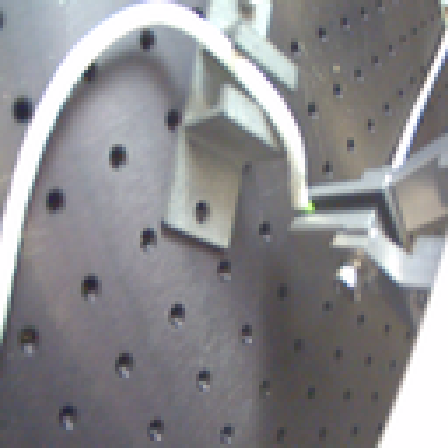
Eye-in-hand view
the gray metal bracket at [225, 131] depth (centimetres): 12.3
